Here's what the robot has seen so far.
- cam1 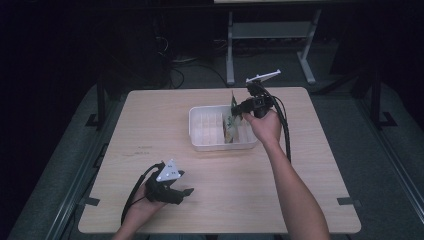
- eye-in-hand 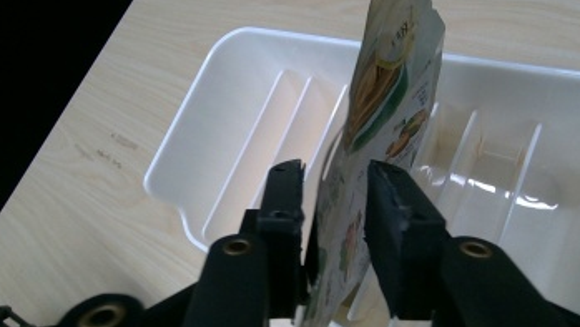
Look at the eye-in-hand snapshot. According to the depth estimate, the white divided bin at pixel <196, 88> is 0.239 m from the camera.
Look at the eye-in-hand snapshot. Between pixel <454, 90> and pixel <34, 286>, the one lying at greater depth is pixel <34, 286>.
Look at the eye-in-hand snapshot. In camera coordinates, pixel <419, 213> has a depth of 0.073 m.
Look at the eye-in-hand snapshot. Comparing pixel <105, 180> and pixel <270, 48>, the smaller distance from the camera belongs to pixel <270, 48>.
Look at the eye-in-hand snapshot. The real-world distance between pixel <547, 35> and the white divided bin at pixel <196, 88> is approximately 0.240 m.
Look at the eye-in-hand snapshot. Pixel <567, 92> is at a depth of 0.148 m.
